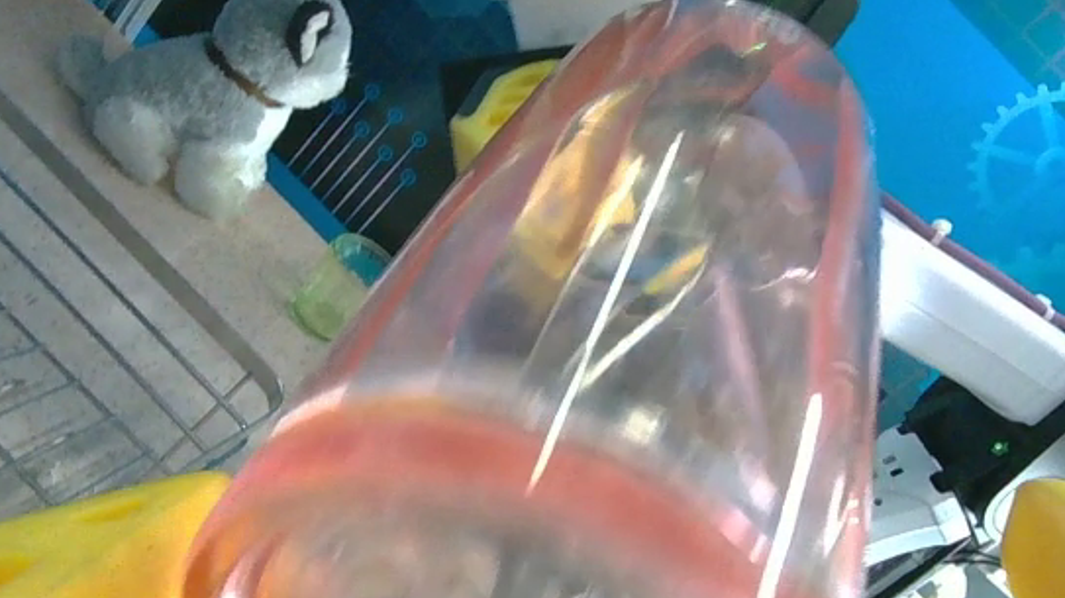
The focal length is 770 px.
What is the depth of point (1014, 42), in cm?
69.2
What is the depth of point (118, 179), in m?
0.63
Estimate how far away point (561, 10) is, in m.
0.24
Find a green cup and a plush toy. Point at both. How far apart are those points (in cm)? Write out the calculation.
Green cup: at (328, 299), depth ≈ 66.9 cm
Plush toy: at (199, 102), depth ≈ 63.1 cm
Offset across the image ≈ 19.1 cm
Depth offset = 66.9 − 63.1 = 3.8 cm
Straight-line distance = √(offset across the image² + depth offset²) = √(19.1² + 3.8²) = 19.5 cm
